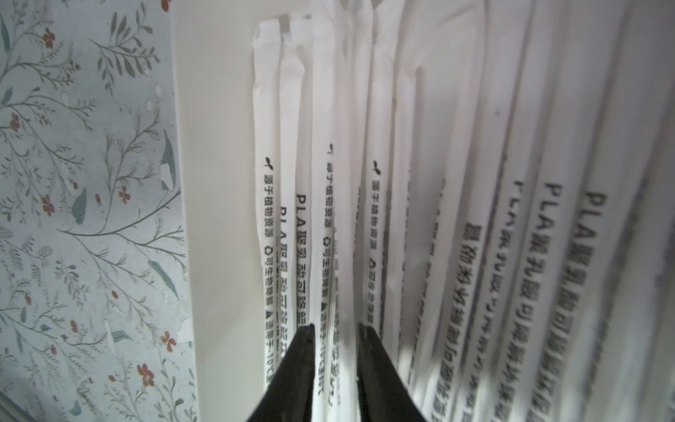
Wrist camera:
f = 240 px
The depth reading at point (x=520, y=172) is 0.082 m.
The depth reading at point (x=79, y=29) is 0.172 m.
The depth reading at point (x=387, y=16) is 0.090 m.
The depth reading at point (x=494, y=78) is 0.081 m.
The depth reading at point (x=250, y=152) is 0.114 m.
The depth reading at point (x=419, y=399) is 0.108 m.
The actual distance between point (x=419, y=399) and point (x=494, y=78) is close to 0.127 m.
